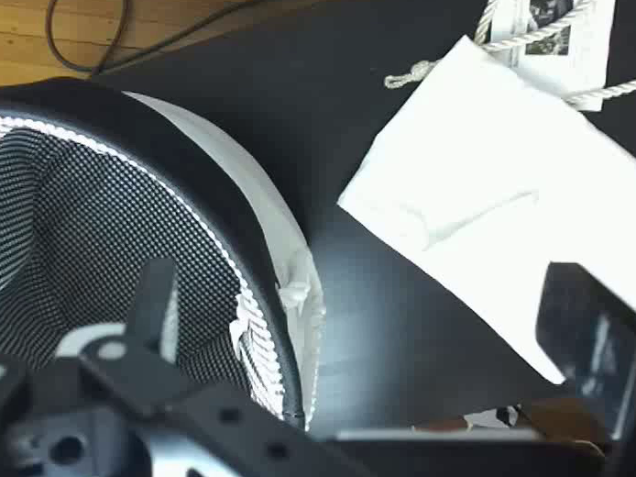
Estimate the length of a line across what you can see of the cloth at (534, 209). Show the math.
Actual size ~ 24.8 cm
Endpoints: (460, 299), (600, 131)
Size in pixels = sqrt((600 - 460)**2 + (299 - 131)**2) = 219 px
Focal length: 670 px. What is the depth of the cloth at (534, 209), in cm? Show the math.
Depth = focal length * actual size / size in pixels = 670 * 24.8 / 219 = 75.9 cm
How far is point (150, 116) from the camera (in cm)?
46.1
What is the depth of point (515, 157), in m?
0.781
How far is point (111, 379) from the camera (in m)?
0.108
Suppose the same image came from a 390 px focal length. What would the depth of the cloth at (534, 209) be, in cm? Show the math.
Depth = focal length * actual size / size in pixels = 390 * 24.8 / 219 = 44.2 cm
